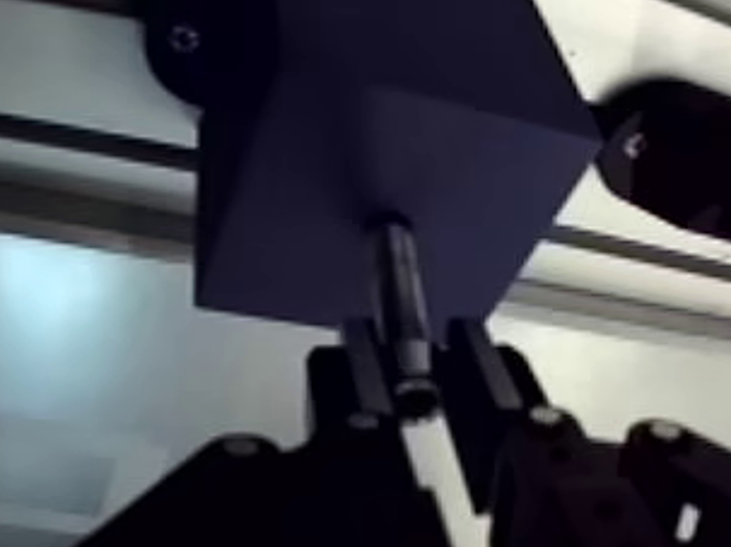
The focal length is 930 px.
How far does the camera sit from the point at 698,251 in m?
0.336

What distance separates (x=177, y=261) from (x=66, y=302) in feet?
0.141

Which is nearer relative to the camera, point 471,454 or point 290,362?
point 471,454

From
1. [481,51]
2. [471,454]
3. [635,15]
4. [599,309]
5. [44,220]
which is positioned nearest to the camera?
[471,454]

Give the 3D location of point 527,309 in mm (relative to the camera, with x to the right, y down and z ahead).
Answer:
(59, 13, 335)

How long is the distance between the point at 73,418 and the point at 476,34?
0.230m

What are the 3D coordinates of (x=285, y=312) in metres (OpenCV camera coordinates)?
(-0.019, 0.009, 0.227)

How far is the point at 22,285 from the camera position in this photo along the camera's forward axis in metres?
0.293

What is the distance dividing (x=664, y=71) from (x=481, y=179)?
0.106 meters

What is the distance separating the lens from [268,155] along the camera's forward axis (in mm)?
191

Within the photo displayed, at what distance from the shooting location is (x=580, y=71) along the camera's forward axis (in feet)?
0.883

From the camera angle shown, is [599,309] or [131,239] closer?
[131,239]

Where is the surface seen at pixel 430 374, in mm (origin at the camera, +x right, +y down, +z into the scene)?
(12, 19, 173)

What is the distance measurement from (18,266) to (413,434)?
0.610 ft

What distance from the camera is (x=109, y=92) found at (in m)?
0.256

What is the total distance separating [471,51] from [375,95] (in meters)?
0.034

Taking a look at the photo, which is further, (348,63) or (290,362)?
(290,362)

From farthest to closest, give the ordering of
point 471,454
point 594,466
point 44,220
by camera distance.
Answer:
point 44,220, point 471,454, point 594,466

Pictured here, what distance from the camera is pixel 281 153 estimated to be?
19.0cm

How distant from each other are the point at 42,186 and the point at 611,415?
25.4 cm

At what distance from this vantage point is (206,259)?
0.214 m

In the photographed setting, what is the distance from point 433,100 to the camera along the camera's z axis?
187 mm

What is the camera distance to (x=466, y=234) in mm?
215
